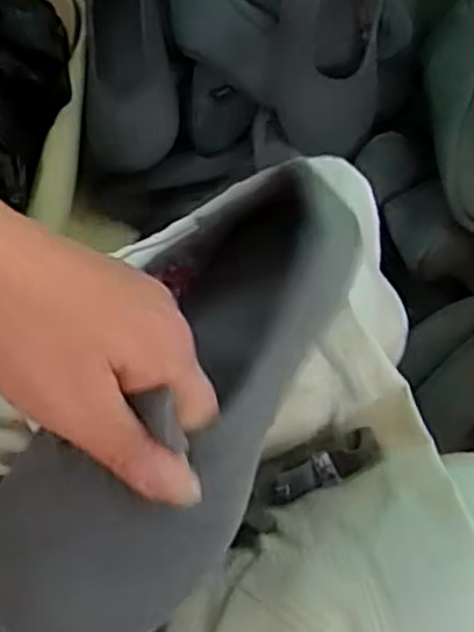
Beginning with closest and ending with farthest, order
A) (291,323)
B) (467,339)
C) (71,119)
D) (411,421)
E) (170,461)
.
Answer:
(170,461)
(291,323)
(411,421)
(467,339)
(71,119)

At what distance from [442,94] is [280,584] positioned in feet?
1.774

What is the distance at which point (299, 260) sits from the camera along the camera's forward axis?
0.330 metres

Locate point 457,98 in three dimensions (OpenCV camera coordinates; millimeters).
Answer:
(209, -207, 750)

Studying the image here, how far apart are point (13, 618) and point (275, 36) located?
2.117ft

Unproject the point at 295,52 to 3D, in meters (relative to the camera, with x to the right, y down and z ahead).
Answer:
(0.057, -0.258, 0.766)

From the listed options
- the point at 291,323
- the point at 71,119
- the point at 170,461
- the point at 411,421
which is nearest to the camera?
the point at 170,461

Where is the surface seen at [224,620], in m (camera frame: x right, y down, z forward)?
(-0.006, 0.142, 0.373)

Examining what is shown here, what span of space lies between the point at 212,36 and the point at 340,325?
51.6 centimetres

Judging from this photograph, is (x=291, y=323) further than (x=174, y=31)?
No

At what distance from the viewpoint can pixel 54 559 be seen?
0.292 metres

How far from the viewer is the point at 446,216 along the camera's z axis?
2.451ft

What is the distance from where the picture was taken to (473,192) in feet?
2.425

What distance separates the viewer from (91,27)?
0.849 meters

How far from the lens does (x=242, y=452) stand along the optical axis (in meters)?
0.302

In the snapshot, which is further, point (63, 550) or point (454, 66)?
point (454, 66)

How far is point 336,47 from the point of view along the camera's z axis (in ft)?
2.475

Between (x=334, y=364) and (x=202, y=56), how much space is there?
0.514 metres

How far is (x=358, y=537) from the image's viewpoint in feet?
1.259

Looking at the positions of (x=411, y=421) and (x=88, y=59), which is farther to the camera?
(x=88, y=59)

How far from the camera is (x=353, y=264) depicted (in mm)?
368

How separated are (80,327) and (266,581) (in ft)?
0.603

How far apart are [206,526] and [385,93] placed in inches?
24.25
